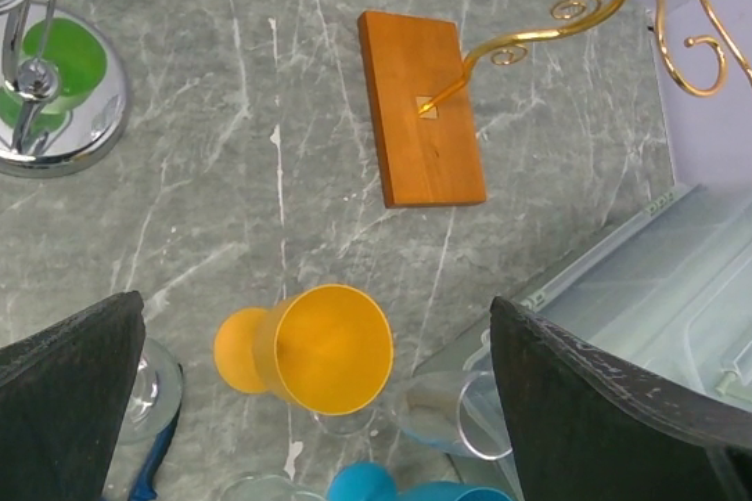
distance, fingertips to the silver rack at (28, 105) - 41.5 cm
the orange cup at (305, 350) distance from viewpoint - 46.5 cm
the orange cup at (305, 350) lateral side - left
